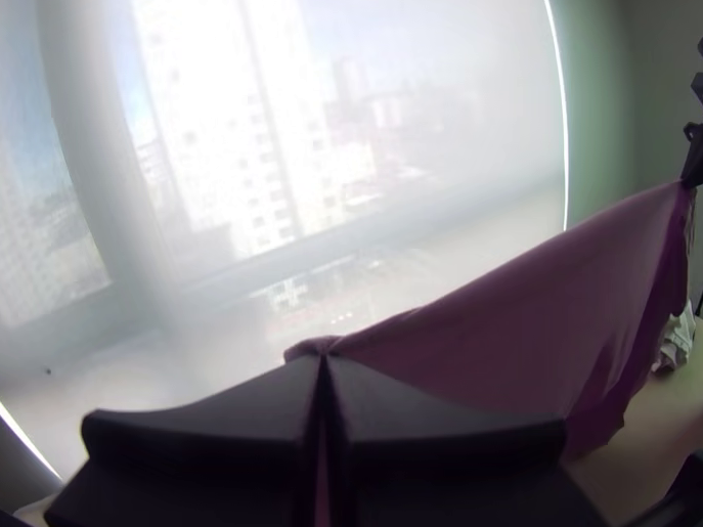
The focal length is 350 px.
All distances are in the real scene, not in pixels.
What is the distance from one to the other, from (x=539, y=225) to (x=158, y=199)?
3.700 feet

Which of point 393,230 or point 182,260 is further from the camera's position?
point 393,230

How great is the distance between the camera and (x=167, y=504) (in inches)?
1.27

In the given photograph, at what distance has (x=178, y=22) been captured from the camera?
47.4 cm

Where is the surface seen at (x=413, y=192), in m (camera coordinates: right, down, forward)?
(0.148, -0.166, 0.814)

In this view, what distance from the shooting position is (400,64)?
69.2 cm

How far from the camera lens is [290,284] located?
750 millimetres

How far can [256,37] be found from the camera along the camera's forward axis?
549mm

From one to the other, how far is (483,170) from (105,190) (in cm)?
89.4

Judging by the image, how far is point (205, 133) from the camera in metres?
0.571

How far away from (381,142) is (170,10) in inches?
20.33

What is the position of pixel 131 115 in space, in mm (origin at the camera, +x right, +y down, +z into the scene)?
(-383, -268, 496)

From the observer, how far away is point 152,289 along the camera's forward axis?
2.014ft

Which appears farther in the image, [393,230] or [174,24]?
[393,230]

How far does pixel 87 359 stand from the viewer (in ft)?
1.909

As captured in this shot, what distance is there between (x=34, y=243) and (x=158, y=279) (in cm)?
27.6

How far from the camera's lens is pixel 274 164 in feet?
2.131

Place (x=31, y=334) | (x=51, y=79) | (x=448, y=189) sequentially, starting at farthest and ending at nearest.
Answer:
(x=448, y=189), (x=31, y=334), (x=51, y=79)

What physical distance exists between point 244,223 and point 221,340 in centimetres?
26.2

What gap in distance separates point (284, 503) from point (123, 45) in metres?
0.706

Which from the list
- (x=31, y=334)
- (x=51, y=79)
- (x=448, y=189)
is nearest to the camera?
(x=51, y=79)

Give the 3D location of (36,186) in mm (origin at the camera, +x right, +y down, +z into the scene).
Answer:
(-568, -146, 440)

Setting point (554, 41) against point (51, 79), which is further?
point (554, 41)
